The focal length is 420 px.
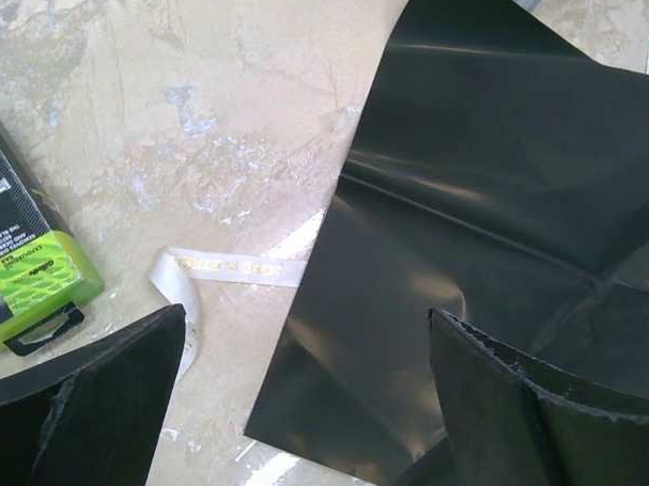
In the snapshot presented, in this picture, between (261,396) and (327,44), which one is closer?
(261,396)

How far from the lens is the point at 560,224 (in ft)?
1.44

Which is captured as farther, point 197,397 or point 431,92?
point 431,92

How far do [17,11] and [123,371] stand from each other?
0.45 m

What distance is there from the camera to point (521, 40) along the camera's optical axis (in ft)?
1.55

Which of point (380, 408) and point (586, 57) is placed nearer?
point (380, 408)

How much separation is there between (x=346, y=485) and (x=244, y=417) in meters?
0.11

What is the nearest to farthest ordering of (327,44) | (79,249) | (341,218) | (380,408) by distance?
(79,249), (380,408), (341,218), (327,44)

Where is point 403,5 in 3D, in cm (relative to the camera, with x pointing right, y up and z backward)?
(8.9, 26.8, -46.9)

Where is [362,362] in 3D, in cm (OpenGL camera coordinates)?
(3.4, -10.7, -37.2)

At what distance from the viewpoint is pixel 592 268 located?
43.4 cm

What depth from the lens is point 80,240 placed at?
357 mm

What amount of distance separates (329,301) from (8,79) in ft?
1.16

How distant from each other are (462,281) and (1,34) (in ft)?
1.60

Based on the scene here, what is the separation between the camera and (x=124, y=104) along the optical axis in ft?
1.28

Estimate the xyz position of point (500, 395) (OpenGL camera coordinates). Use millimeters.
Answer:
(38, -33, -88)

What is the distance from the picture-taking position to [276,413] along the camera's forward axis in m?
0.35

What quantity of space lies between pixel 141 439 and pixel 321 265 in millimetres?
280

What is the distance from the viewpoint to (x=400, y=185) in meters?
0.42

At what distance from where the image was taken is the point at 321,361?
36.6cm

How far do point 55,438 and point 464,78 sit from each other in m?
0.48

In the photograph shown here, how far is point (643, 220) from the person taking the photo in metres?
0.46

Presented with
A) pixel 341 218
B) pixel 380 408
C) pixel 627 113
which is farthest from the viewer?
pixel 627 113
